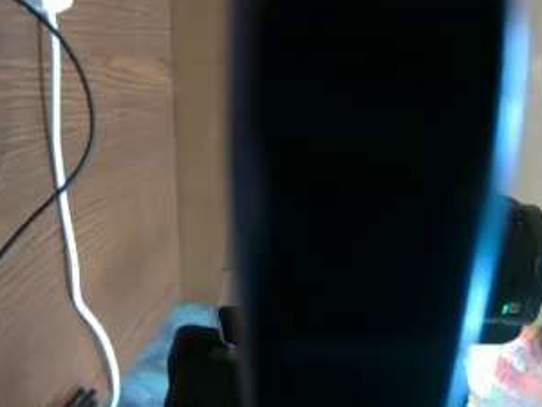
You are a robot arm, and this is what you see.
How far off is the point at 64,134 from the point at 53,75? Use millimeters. Straight line: 62mm.
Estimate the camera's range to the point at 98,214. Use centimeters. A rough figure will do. Around 72cm.
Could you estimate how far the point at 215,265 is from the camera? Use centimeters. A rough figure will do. 109cm or so.
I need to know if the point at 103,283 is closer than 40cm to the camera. No.
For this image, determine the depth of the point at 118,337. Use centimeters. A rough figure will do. 80cm from the camera.
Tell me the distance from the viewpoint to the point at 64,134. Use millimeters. Looks like 633mm.
